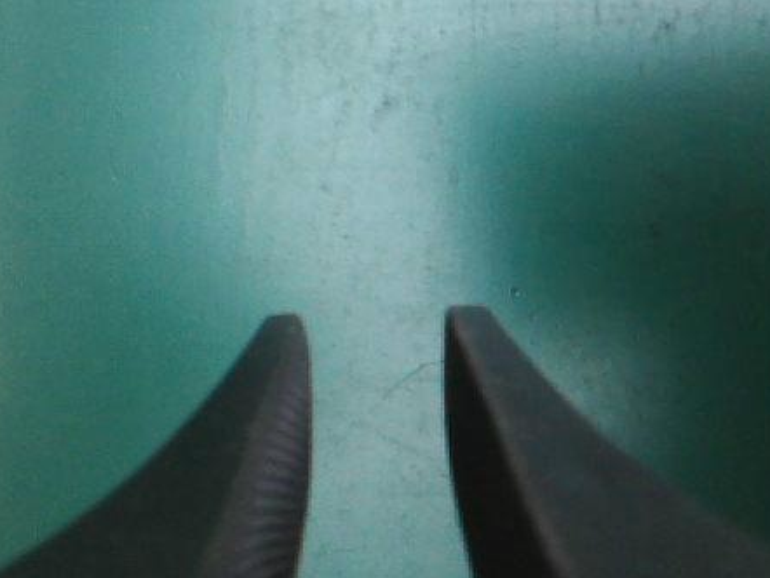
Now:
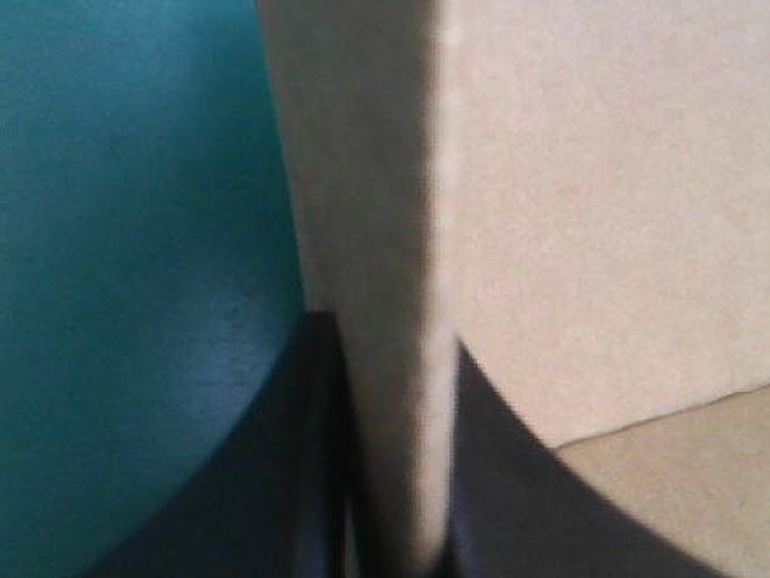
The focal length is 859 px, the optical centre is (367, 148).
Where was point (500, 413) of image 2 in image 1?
on the gripper
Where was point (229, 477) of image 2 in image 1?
on the gripper
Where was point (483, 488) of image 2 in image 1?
on the gripper
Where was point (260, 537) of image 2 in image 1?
on the gripper
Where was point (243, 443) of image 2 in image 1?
on the gripper
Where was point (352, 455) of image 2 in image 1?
on the gripper
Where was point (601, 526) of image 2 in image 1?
on the gripper
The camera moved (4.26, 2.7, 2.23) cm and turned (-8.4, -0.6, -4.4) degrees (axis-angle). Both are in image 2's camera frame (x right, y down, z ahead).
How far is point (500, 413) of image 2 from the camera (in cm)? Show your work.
In image 1: it moves with the camera, so can't triangulate
Depth by eye ≈ 8.8 cm
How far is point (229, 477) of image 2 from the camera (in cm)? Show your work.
In image 1: it moves with the camera, so can't triangulate
Depth by eye ≈ 7.7 cm
